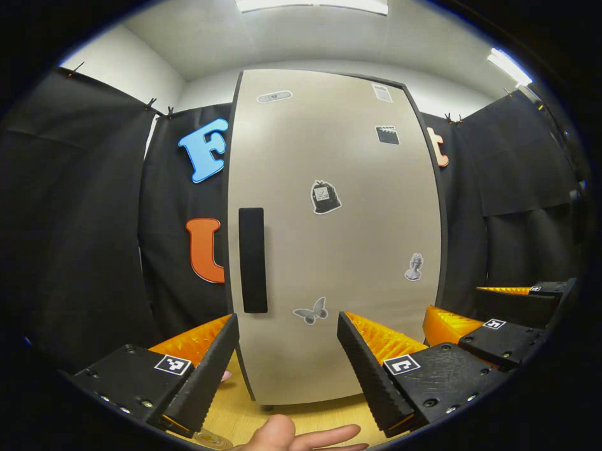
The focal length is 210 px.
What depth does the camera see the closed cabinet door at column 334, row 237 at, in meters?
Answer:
0.257 m
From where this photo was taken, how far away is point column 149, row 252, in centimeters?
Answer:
67.1 cm
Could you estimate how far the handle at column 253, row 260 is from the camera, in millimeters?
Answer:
226 mm
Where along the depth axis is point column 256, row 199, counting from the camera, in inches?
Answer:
10.0 in
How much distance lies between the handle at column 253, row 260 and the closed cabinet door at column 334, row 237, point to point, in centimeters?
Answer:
10.7 cm
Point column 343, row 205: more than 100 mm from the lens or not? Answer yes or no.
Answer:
yes
